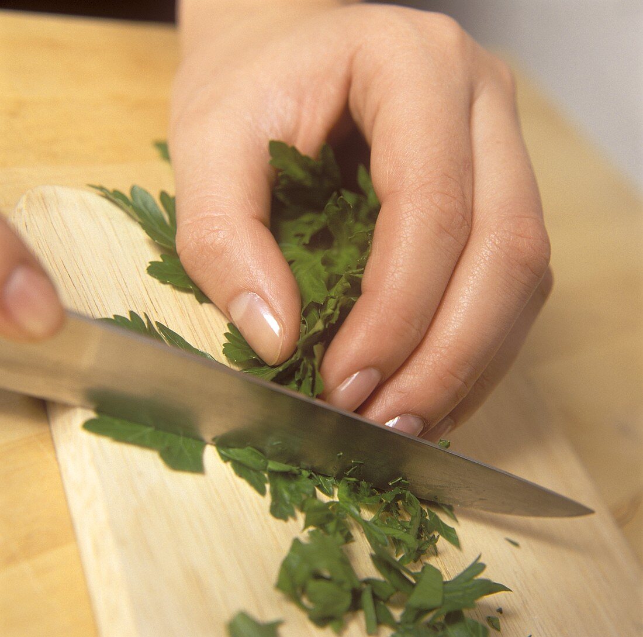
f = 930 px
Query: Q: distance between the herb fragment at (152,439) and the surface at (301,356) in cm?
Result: 4.2 cm.
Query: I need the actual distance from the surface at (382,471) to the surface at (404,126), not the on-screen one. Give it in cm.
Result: 9.4 cm.
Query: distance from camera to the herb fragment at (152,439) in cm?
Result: 22.2 cm.
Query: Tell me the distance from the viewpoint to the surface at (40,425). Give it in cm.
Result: 22.8 cm.
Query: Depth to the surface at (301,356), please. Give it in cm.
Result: 23.3 cm.
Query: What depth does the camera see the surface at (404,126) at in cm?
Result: 25.5 cm.
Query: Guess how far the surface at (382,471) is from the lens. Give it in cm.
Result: 23.6 cm.
